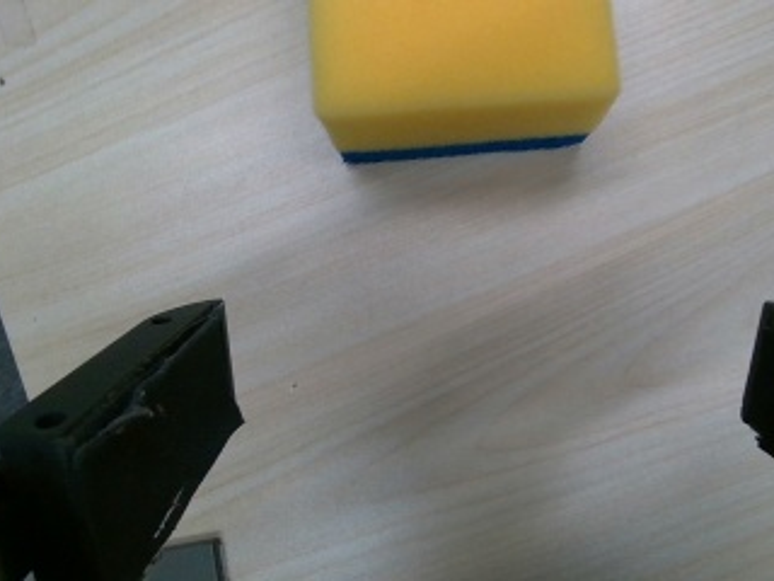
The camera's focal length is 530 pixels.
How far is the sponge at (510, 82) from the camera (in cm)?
11.7
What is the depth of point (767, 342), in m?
0.082
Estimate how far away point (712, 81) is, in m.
0.150
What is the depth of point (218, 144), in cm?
15.2
